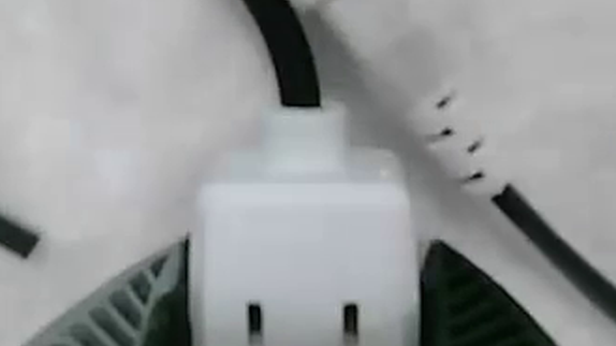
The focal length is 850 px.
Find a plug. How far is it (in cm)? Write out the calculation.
Location: (304, 264)
Opposite edges: (191, 310), (416, 310)
Size in pixels = 416 − 191 = 225 px
True size ≈ 2.7 cm
Depth = focal length × true size / size in pixels = 850 × 2.7 / 225 = 10.2 cm
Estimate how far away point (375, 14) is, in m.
0.099
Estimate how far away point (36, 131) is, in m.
0.109
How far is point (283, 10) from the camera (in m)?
0.099
